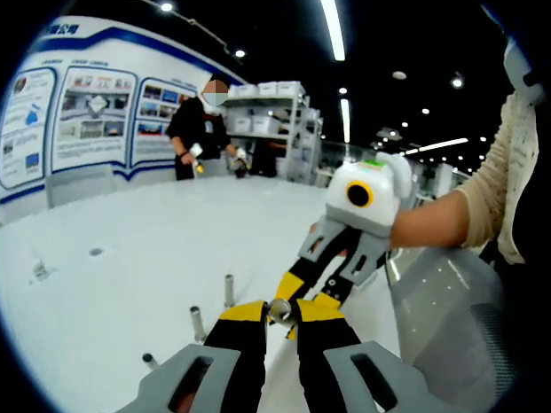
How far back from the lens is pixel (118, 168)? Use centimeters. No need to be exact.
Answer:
~148 centimeters
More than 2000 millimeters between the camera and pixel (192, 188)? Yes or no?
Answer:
no
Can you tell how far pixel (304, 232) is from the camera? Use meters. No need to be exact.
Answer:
~0.57 meters
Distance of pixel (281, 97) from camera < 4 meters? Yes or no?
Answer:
yes
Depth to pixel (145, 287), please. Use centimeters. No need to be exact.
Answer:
~24 centimeters
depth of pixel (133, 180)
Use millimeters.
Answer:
~1705 millimeters
